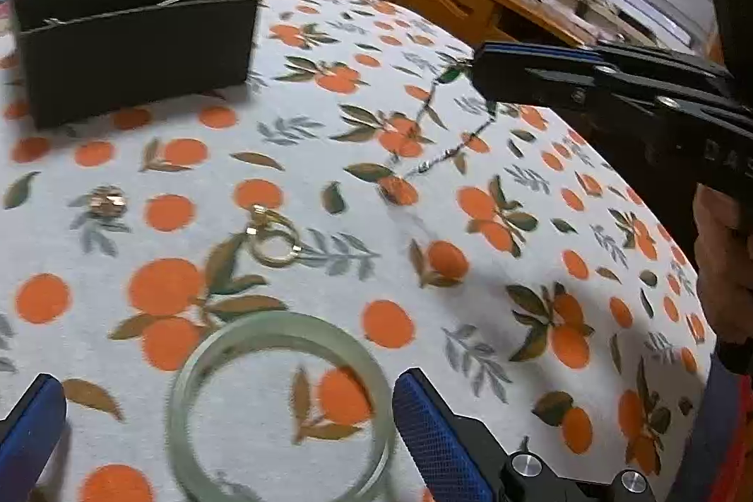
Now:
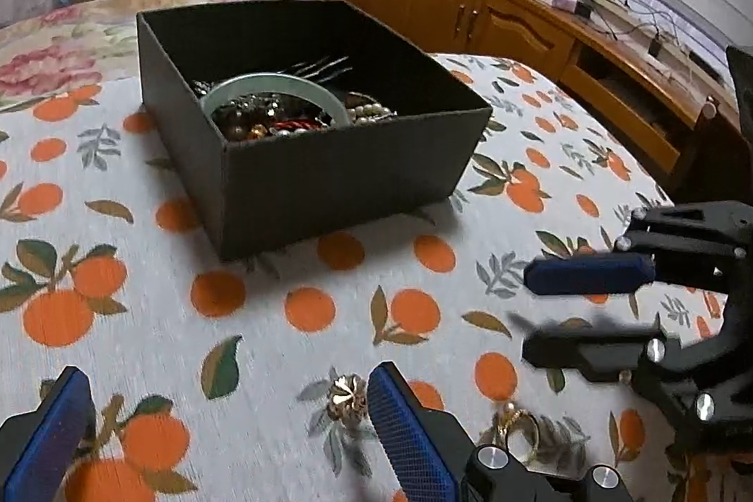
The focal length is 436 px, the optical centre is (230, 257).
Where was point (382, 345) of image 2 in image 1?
[147, 172]
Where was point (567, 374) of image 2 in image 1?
[351, 198]
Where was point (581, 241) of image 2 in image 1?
[397, 114]
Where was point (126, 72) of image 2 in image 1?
hidden
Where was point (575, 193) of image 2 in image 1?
[404, 84]
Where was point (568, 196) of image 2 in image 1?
[394, 85]
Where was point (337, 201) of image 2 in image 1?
[120, 77]
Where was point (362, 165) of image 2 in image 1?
[132, 45]
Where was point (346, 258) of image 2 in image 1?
[132, 121]
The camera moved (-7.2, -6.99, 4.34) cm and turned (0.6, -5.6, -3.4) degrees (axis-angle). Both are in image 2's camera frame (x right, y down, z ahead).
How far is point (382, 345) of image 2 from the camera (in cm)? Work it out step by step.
In image 1: (147, 172)
Lens distortion: too large to triangulate
Depth by eye ≈ 15.0 cm
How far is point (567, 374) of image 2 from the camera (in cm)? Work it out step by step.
In image 1: (351, 198)
Lens distortion: too large to triangulate
Depth by eye ≈ 14.2 cm
